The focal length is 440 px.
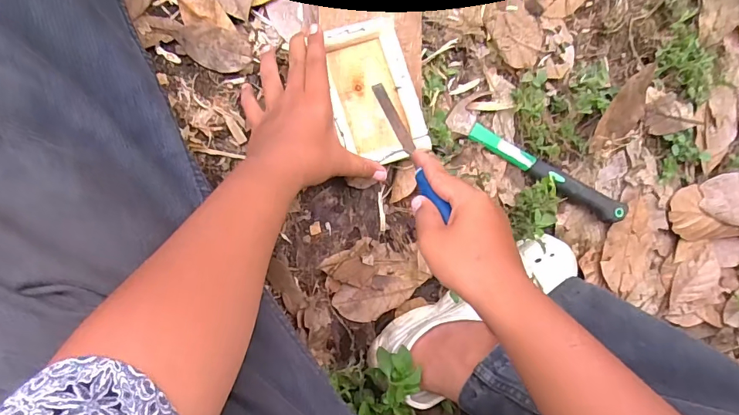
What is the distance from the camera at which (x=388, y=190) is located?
20.62 inches

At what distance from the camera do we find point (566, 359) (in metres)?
0.261

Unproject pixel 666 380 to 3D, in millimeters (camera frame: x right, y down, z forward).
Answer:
(249, 145, 369)

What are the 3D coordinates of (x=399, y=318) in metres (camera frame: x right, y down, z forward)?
(0.037, 0.139, 0.545)

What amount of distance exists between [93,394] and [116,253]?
5.11 inches

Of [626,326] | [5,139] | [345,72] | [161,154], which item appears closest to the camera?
[5,139]

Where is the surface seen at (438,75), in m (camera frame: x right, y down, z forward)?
(0.084, -0.159, 0.531)

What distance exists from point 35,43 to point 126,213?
15.2 centimetres

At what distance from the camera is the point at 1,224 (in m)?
0.263

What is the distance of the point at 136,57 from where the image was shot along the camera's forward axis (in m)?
0.373

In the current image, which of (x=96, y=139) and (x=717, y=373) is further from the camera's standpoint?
(x=717, y=373)

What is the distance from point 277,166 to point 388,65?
0.199 meters

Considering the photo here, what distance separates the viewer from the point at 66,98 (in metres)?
0.322

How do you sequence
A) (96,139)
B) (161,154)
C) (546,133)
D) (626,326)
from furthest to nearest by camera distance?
(546,133) → (626,326) → (161,154) → (96,139)

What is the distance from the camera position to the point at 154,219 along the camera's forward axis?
0.317 meters

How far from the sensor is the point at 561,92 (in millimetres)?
540

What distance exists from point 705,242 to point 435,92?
0.446 m

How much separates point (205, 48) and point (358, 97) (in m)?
0.182

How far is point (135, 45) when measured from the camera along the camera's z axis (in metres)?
0.382

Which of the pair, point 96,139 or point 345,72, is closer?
point 96,139

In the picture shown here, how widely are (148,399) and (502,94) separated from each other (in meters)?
0.490

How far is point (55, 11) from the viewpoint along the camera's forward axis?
0.345 m
